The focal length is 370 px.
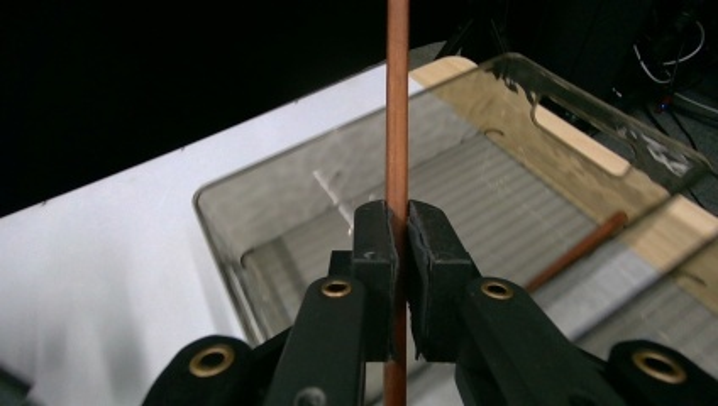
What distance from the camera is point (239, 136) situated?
367 millimetres

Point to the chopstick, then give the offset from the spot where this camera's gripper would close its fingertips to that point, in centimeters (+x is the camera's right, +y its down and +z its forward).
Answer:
[398, 127], offset (0.1, -2.5, -2.0)

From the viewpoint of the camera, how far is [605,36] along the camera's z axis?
1.023 m

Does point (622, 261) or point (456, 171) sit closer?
point (622, 261)

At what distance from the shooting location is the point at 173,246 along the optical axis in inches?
11.48

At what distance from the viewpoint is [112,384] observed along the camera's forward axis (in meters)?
0.230

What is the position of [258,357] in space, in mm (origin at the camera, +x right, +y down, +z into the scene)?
(-17, 26, 62)

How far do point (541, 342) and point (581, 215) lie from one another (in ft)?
0.859

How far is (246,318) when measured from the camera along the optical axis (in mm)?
175

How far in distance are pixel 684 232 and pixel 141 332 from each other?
383mm

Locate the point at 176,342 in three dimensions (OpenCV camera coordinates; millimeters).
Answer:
(-121, 93, 243)

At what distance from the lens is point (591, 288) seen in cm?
24.0

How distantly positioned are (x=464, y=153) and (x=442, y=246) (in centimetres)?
26.3

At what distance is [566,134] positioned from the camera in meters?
0.321

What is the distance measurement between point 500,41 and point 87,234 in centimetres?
128.8

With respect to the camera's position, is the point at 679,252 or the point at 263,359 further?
the point at 679,252

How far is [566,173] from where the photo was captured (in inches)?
11.48

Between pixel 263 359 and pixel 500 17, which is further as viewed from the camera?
pixel 500 17
